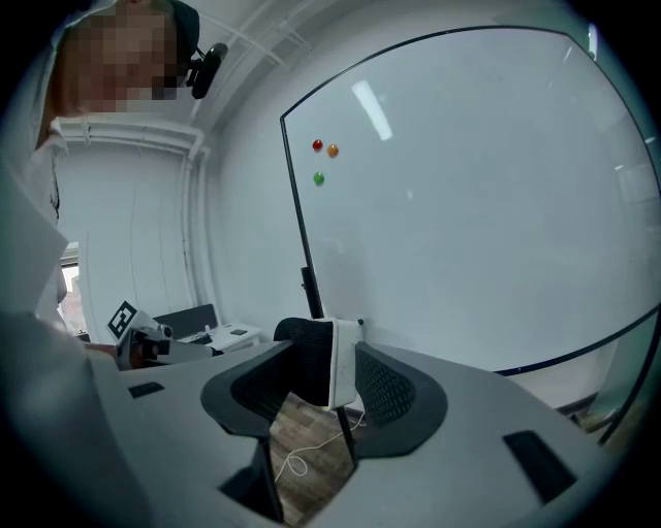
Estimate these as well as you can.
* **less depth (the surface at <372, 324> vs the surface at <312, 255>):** The surface at <372, 324>.
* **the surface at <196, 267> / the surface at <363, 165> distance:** 1798 millimeters.
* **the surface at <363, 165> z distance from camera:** 314 millimeters.
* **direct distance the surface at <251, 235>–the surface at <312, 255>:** 1029 millimeters.
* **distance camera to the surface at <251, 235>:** 1231 millimeters.
